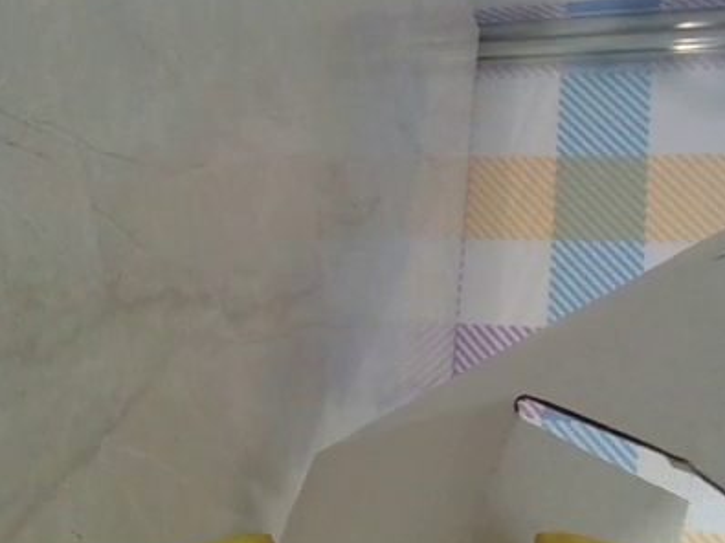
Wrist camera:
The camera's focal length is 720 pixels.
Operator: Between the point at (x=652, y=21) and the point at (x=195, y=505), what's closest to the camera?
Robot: Between the point at (x=652, y=21) and the point at (x=195, y=505), the one closer to the camera is the point at (x=195, y=505).
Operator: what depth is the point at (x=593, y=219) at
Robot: The image puts the point at (x=593, y=219) at a depth of 70.3 cm.
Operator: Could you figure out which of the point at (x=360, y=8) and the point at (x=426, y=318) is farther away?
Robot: Checking the point at (x=360, y=8) against the point at (x=426, y=318), the farther from the camera turns out to be the point at (x=426, y=318).
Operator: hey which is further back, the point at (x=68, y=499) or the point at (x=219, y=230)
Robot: Ranking the point at (x=68, y=499) and the point at (x=219, y=230) by depth, the farther comes out as the point at (x=219, y=230).
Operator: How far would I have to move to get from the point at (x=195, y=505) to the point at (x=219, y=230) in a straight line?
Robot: Taking depth into account, the point at (x=195, y=505) and the point at (x=219, y=230) are 9.5 cm apart.
